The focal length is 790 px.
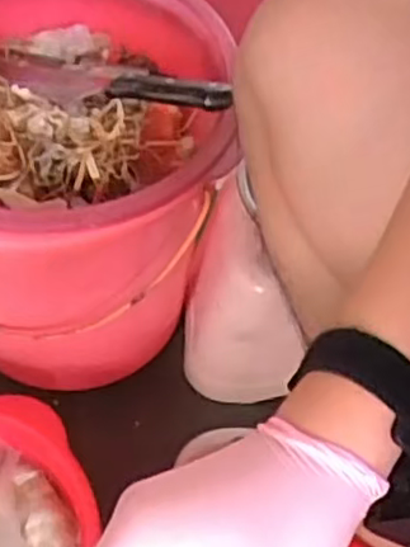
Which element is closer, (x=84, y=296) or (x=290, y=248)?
(x=290, y=248)

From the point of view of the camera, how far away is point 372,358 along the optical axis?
0.315 metres

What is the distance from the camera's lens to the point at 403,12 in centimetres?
44.6

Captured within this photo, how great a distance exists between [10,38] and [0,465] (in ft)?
1.371

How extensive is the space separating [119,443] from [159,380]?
0.267 feet

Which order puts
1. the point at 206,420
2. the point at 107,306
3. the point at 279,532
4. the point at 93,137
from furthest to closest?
the point at 206,420 > the point at 107,306 > the point at 93,137 > the point at 279,532

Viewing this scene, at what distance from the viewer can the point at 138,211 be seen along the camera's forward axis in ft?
1.934

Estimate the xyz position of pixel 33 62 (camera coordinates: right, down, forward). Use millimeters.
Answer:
(-169, -208, 783)

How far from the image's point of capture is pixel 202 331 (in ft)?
2.655

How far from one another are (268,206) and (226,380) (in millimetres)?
362

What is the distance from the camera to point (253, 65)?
45.8 cm

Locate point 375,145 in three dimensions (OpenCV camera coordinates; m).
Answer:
(0.088, -0.067, 0.427)

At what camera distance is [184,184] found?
0.614m

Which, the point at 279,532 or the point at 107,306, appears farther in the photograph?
the point at 107,306

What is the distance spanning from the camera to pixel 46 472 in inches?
28.00

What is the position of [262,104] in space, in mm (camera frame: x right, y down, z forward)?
(32, -95, 457)

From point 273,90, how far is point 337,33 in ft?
0.146

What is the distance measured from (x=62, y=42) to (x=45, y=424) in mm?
376

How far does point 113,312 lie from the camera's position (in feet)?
2.312

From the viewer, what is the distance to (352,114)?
432 mm

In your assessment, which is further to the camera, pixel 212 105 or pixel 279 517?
pixel 212 105

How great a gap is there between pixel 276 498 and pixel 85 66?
56.4 cm

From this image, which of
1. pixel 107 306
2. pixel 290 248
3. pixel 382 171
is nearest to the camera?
pixel 382 171
